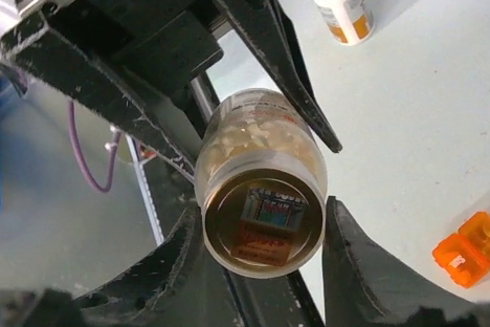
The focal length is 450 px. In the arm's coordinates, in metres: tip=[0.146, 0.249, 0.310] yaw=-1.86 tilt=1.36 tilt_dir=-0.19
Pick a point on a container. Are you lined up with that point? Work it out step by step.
Container: pixel (260, 184)
Where the gripper would land, going straight down: (414, 313)
Offset right in the image: about 0.005 m, after correcting for the viewing angle (in raw pixels, the point is left of the landing spot)
Offset up in the image: about 0.001 m
Image right, in the arm's axes = (cos(yaw), sin(yaw)) = (cos(-1.86), sin(-1.86)) = (-0.285, -0.958)
Image up, in the arm's axes = (-sin(yaw), cos(yaw)) = (0.958, -0.285)
Move = offset right * image right + offset up * image up = 0.005 * (-0.285, -0.958) + 0.001 * (0.958, -0.285) = (0.000, -0.005) m
New position = tip + move = (0.146, 0.249) + (0.000, -0.005) = (0.146, 0.244) m
Length of the move = sqrt(0.000^2 + (-0.005)^2) = 0.005 m
Lined up (within 0.02 m)? 0.005 < 0.02, so yes
